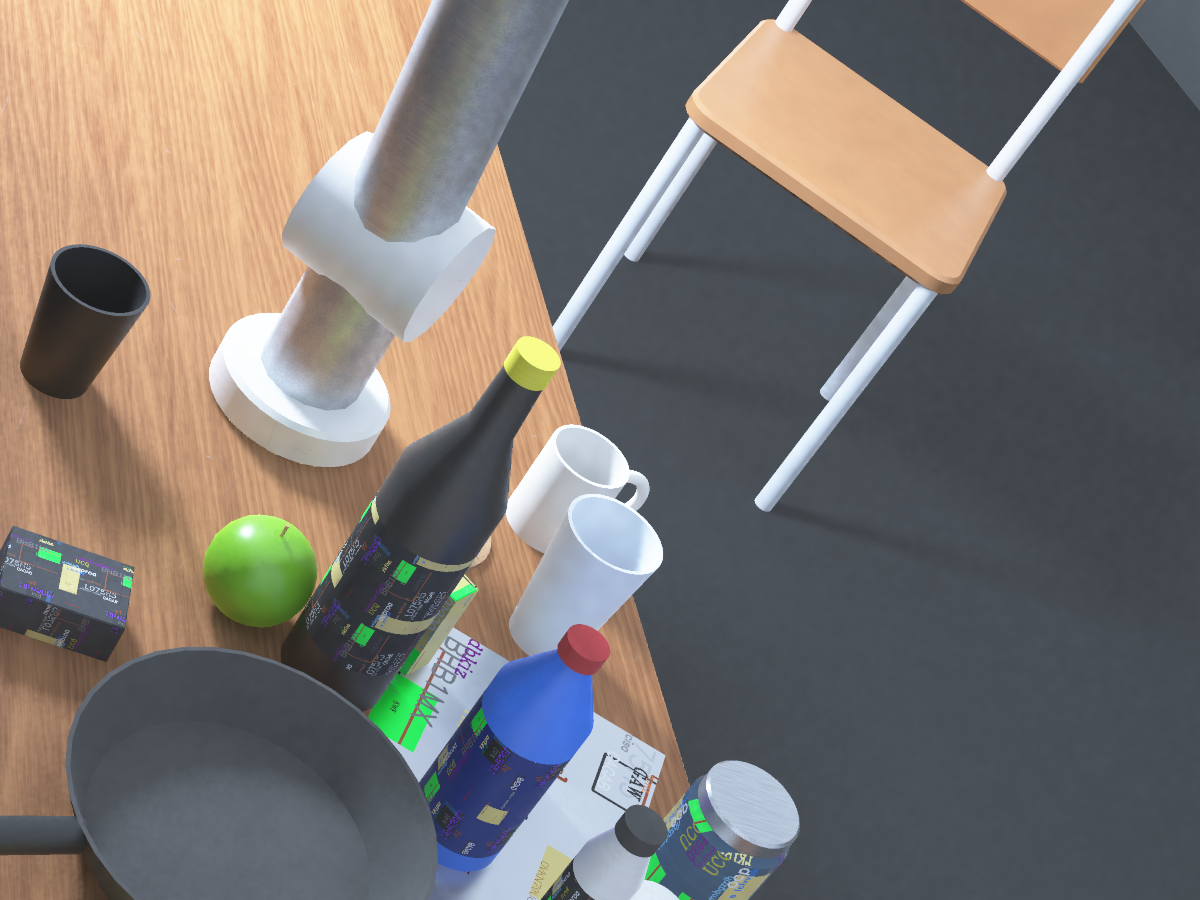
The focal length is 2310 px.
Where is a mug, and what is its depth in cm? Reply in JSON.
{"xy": [566, 479], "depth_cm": 173.6}
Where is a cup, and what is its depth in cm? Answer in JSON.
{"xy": [81, 318], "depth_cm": 156.9}
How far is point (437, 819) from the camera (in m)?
1.470
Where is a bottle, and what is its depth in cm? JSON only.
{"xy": [512, 748], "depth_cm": 142.2}
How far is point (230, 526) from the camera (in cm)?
153.2
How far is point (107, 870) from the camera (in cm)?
129.0
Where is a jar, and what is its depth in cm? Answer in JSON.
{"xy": [725, 835], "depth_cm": 149.3}
